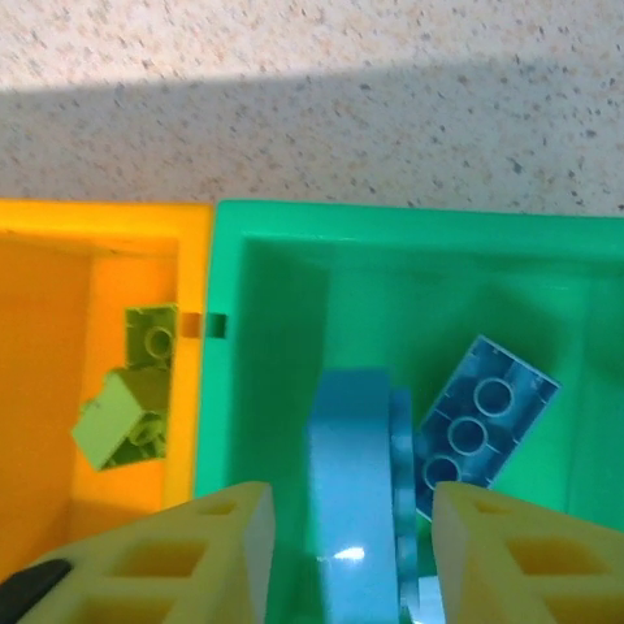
(1) Compute the left/right, up/down and forward/back components of the move to the green container at (447, 224), in the hand frame. Report lengths in meters.
Solution: Shift 0.023 meters to the right, 0.038 meters up and 0.053 meters forward.
(2) The light blue lego at (350, 494): nearer than 0.018 meters to the end effector's fingertips?
Solution: Yep.
